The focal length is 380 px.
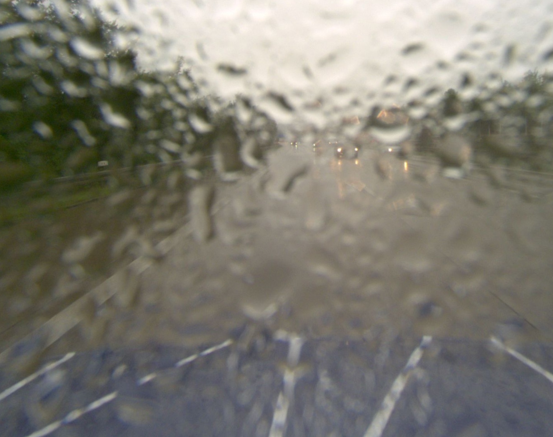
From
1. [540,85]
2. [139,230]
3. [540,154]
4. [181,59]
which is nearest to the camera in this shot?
[139,230]

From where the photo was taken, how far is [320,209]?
886 cm

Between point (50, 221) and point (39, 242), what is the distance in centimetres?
212

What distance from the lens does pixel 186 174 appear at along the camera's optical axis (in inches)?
747

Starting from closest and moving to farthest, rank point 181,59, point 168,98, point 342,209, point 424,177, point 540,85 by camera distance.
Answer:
point 342,209 → point 424,177 → point 168,98 → point 181,59 → point 540,85

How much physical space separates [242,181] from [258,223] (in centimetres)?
805

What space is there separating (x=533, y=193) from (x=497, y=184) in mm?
1877

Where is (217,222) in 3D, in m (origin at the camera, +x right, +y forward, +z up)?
(-1.20, 8.18, -0.05)

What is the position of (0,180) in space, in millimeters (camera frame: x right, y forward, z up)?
(-9325, 13497, 1388)

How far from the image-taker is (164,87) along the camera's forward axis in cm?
3162

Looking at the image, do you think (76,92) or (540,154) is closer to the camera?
(540,154)

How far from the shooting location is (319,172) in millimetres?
18367

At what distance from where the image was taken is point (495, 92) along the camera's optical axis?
70.8 meters

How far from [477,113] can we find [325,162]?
62.6 metres

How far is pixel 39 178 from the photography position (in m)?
15.0

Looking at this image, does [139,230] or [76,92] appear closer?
[139,230]

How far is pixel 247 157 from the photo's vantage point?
125ft

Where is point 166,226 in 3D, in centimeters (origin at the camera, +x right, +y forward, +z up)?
(-222, 808, -10)

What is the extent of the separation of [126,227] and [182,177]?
10.2 meters

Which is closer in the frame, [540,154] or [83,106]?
[540,154]

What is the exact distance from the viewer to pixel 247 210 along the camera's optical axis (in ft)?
31.0

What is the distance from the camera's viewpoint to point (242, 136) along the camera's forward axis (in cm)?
5866

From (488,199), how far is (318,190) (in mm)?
4860
